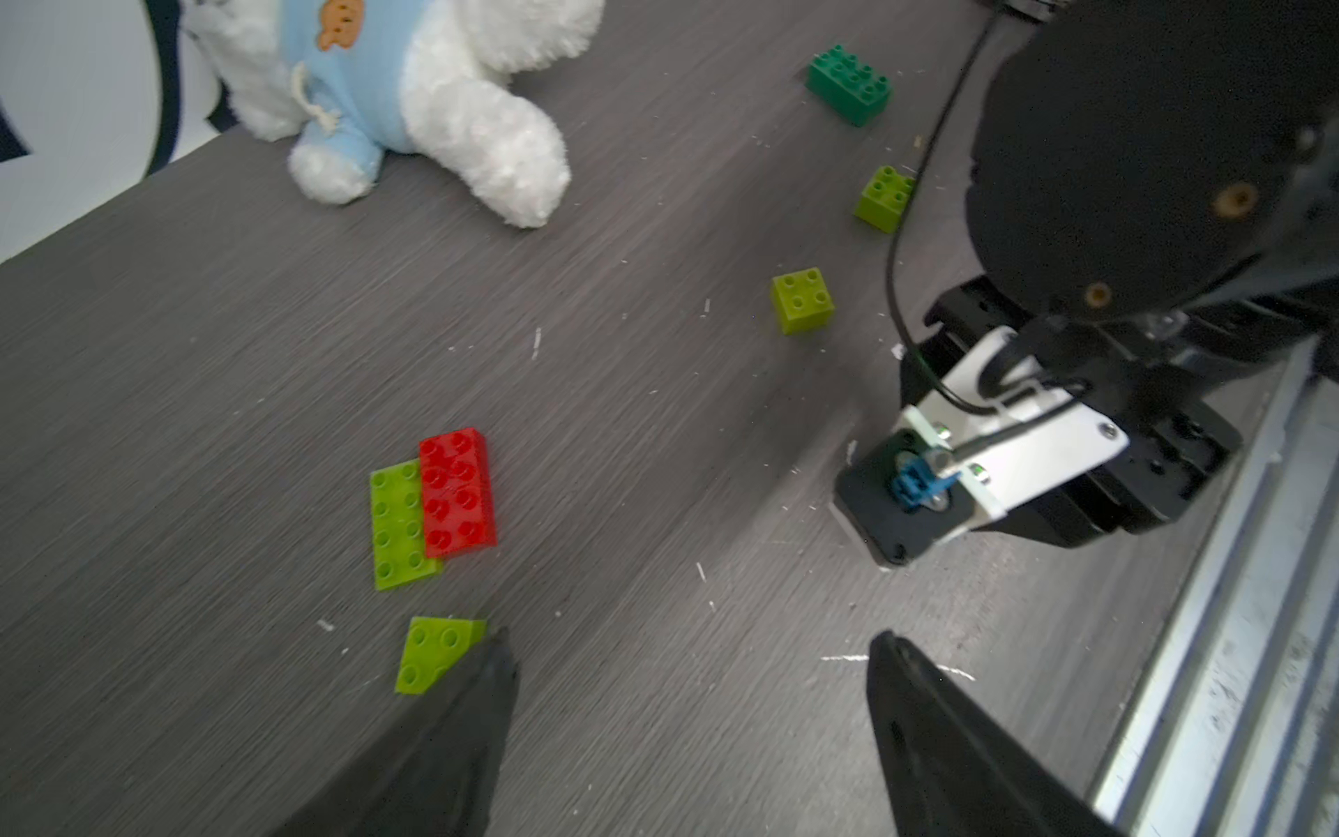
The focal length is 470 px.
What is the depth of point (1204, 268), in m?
0.082
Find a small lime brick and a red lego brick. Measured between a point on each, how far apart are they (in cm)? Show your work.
Small lime brick: at (802, 298), depth ≈ 30.1 cm
Red lego brick: at (453, 455), depth ≈ 26.5 cm
Gap in the image plane ≈ 22.6 cm
Depth gap = 30.1 − 26.5 = 3.6 cm
Distance = √(gap in the image plane² + depth gap²) = √(22.6² + 3.6²) = 22.9 cm
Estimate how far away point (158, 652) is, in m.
0.249
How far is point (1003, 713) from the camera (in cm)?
23.5
